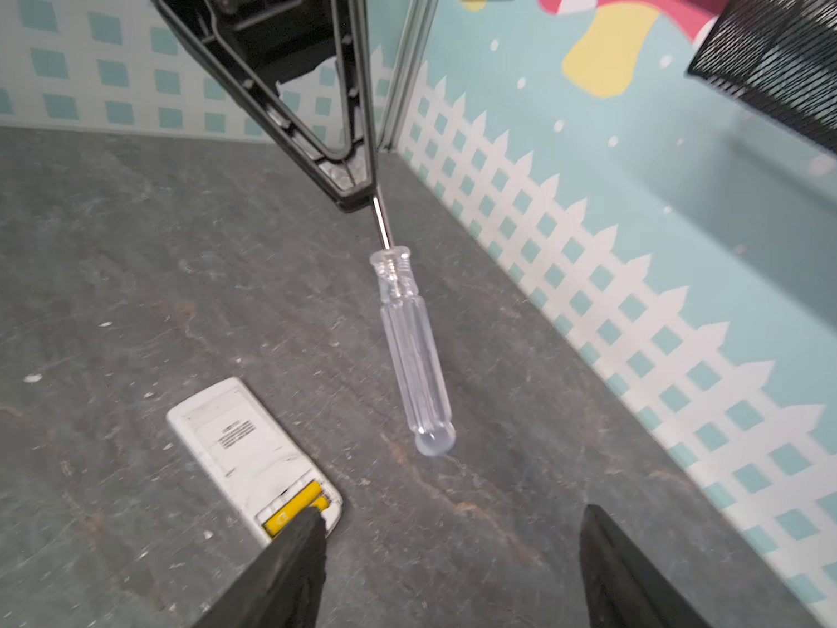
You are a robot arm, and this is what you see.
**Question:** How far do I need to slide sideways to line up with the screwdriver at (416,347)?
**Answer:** Left: 0.012 metres.

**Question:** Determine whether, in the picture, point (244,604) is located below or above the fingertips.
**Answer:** Below.

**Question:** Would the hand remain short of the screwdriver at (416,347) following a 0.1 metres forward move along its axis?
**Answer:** No.

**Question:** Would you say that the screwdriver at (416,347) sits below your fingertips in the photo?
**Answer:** No.

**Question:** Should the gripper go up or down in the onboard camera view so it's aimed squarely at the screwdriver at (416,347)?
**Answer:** Up.

